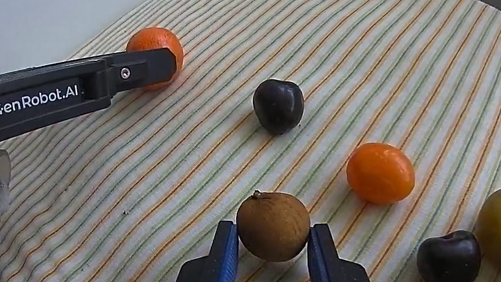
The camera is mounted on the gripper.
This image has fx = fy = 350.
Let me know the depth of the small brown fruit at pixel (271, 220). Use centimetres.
11.3 centimetres
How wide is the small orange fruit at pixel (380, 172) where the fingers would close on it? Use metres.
0.027 metres
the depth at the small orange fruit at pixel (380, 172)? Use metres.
0.127 metres
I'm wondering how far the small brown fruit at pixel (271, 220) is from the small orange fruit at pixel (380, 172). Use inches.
1.8 inches
